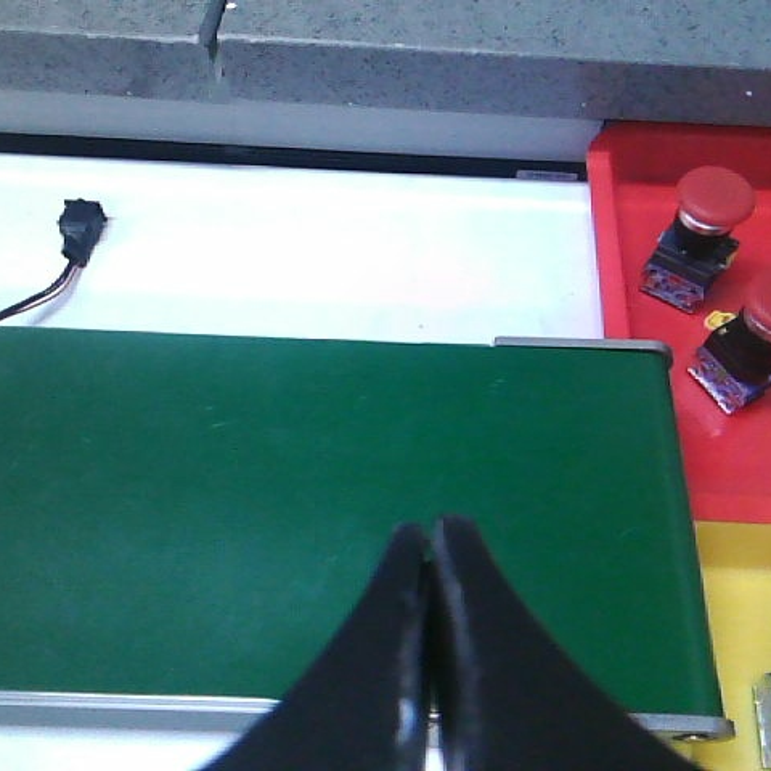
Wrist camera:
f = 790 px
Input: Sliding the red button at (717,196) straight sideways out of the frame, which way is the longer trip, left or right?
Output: left
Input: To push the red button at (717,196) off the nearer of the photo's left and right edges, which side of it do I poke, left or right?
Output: left
